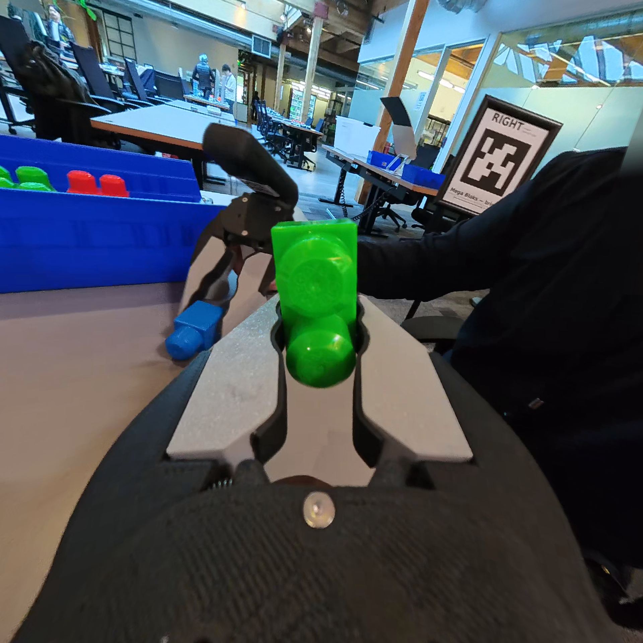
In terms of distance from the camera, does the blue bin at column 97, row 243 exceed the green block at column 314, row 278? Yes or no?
Yes
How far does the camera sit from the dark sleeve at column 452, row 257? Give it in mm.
~426 mm
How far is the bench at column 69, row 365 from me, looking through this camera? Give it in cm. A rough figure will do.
~22 cm
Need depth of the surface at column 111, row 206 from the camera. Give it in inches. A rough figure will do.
~10 in
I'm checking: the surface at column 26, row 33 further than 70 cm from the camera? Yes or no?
Yes
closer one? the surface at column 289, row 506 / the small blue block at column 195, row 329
The surface at column 289, row 506
